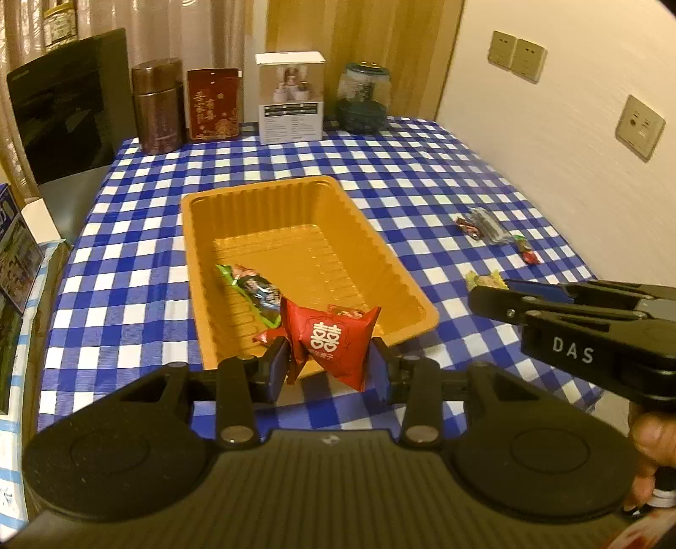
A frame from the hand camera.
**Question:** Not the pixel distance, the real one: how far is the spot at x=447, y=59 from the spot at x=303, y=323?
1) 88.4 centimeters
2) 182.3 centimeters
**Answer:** 1)

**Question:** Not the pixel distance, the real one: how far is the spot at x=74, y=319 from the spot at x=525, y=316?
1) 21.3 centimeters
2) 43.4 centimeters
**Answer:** 2)

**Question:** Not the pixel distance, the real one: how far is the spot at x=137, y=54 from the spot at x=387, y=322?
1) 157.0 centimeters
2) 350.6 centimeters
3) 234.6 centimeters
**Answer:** 1)

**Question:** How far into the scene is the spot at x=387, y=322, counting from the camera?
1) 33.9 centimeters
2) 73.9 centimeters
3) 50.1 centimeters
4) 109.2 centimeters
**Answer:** 1)

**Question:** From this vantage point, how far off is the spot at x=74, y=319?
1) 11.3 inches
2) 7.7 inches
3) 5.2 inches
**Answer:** 1)

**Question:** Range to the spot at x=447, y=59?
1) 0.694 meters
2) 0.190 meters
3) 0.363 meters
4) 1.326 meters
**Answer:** 1)

